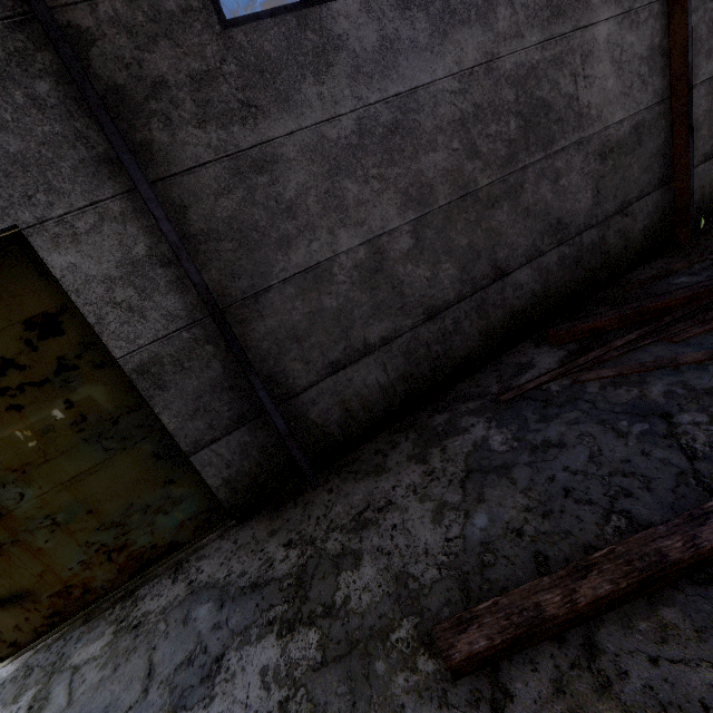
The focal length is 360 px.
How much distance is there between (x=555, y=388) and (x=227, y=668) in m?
4.55

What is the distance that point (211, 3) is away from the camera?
327 centimetres

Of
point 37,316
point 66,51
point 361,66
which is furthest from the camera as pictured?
point 361,66

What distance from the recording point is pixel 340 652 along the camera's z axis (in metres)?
2.82

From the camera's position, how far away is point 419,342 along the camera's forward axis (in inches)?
198

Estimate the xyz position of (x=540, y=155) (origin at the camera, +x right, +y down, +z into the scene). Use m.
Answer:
(2.65, -2.89, 5.12)

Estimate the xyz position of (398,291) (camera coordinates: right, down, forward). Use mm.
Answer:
(551, -860, 4703)

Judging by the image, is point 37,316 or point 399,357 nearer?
point 37,316

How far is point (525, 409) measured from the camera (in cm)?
443

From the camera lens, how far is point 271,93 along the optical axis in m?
3.62

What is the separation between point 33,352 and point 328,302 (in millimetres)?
3017

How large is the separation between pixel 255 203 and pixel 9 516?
4186 millimetres

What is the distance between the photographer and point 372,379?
4.85 m

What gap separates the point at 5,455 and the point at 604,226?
8647 mm

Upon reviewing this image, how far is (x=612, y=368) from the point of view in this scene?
14.5 ft

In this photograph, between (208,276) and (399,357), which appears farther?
(399,357)

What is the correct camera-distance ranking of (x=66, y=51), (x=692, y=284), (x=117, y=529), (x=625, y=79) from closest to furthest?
(x=66, y=51)
(x=117, y=529)
(x=692, y=284)
(x=625, y=79)

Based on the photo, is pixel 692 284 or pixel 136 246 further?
pixel 692 284

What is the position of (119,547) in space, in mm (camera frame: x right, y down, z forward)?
(-2822, 2278, 4250)

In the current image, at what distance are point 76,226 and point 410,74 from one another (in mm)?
3904

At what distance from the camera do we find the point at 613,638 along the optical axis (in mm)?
2285

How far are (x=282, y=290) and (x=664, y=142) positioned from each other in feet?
23.1

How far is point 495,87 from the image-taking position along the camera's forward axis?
459 cm
